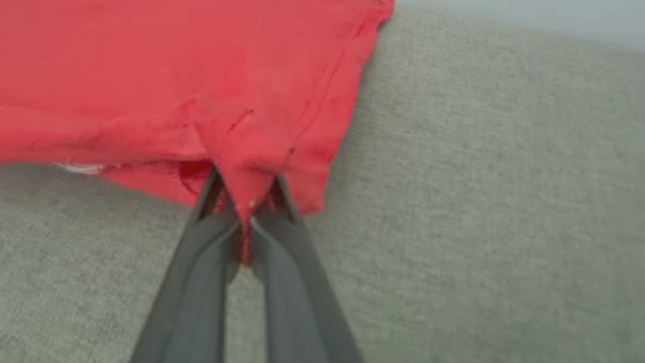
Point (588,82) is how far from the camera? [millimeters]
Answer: 251 mm
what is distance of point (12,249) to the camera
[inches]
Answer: 5.7 in
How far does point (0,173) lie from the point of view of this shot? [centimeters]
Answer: 16.0 cm
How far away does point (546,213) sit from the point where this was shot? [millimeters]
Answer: 191 mm
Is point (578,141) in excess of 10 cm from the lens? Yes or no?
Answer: Yes
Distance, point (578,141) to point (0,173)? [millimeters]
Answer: 269 mm
